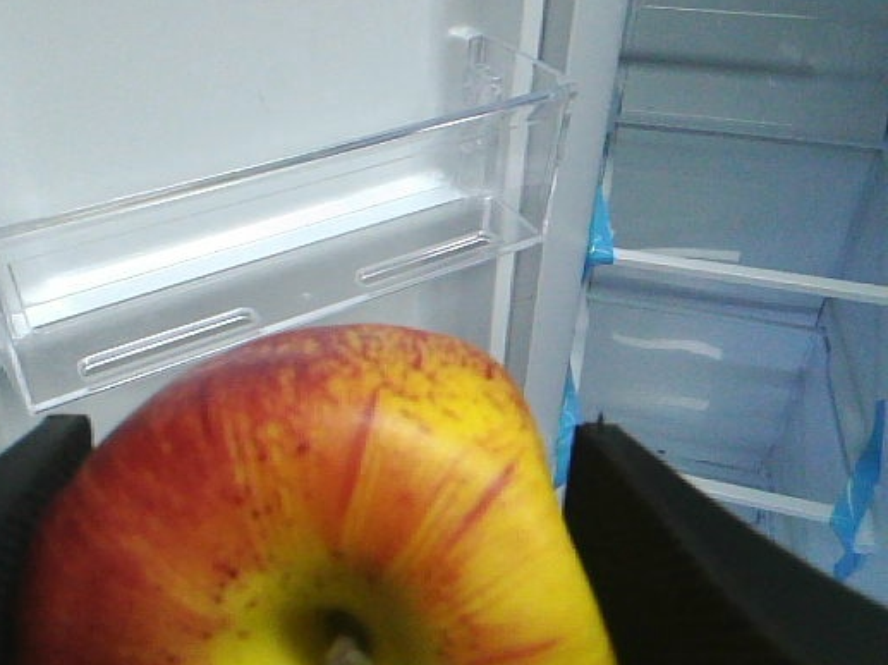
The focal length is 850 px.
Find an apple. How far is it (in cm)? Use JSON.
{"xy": [323, 545], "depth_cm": 8.7}
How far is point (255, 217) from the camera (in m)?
0.427
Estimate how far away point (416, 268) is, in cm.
40.5
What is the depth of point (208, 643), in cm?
8.4
